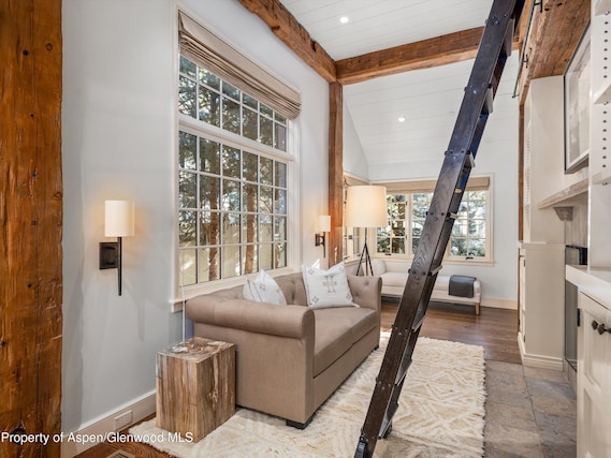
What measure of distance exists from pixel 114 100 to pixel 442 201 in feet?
6.13

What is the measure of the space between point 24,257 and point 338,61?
408cm

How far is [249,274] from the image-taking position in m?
3.28

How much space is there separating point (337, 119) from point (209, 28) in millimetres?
2272

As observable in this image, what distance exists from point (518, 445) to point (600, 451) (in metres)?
0.99

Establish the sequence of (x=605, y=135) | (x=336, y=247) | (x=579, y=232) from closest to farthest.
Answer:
1. (x=605, y=135)
2. (x=579, y=232)
3. (x=336, y=247)

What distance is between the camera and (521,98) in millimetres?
3685

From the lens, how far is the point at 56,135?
5.52 feet

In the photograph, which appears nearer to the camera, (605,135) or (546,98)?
(605,135)

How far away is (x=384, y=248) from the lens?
6700 millimetres

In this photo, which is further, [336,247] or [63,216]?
[336,247]

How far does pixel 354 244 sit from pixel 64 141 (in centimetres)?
489

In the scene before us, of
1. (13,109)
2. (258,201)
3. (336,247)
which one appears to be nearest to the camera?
(13,109)

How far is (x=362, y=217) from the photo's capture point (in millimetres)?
4195

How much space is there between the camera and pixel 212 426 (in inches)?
79.6

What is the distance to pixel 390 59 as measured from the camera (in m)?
4.15

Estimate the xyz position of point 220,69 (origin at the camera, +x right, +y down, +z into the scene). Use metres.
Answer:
(-0.67, -1.27, 2.79)

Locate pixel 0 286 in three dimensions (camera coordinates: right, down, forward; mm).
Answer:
(-1302, 248, 1494)

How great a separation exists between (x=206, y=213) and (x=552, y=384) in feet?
9.81

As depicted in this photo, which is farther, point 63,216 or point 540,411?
point 540,411

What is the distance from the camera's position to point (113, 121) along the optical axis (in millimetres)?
2016

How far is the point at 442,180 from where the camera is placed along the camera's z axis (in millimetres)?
1331

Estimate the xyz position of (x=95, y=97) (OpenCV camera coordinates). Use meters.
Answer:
(-1.15, -0.72, 1.92)
